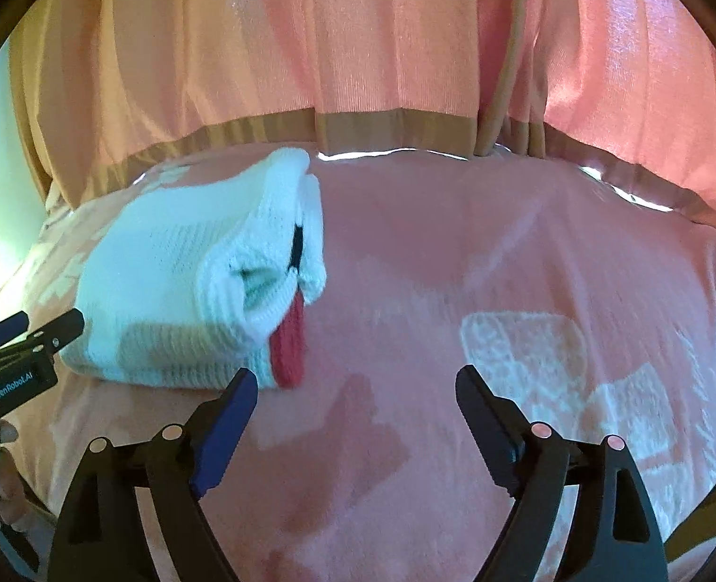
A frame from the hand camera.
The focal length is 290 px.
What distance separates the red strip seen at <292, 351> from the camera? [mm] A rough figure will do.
Approximately 169 mm.
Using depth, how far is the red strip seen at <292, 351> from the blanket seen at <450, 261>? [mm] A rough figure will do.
Estimated: 152 mm.
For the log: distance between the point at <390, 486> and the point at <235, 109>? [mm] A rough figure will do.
Roughly 551 mm in a straight line.
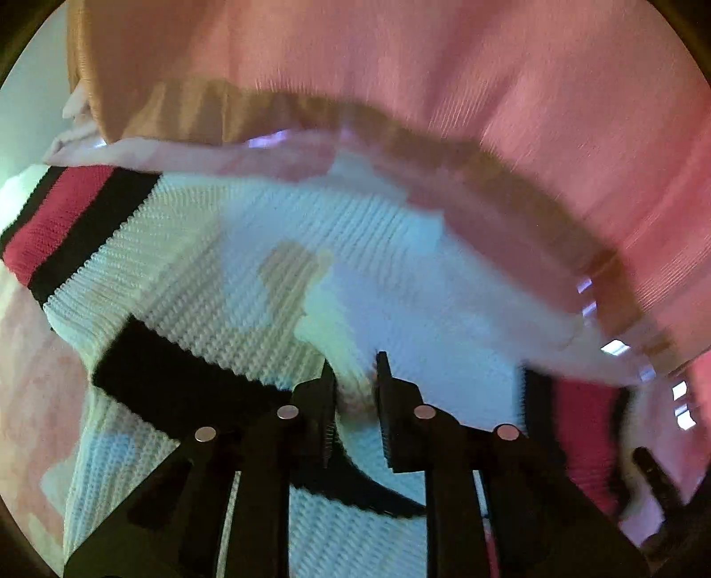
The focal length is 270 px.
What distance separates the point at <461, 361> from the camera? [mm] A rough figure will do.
Approximately 140 mm.
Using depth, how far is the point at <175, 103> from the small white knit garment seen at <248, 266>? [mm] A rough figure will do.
Estimated: 180 mm.
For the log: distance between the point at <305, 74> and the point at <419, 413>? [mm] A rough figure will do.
Roughly 214 mm in a straight line.
